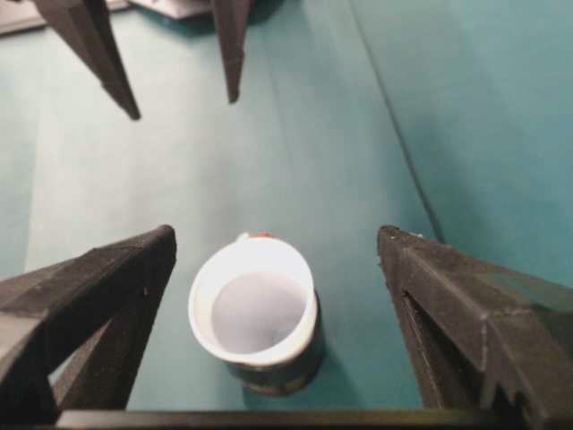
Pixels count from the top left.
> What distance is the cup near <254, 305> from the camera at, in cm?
approximately 38.2 centimeters
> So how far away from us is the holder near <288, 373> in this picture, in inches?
approximately 13.9 inches
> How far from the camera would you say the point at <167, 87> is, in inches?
approximately 22.4 inches
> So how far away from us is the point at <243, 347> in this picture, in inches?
approximately 14.7 inches
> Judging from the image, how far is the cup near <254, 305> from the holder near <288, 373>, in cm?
approximately 5.5 centimeters
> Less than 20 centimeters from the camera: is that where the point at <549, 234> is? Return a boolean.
false
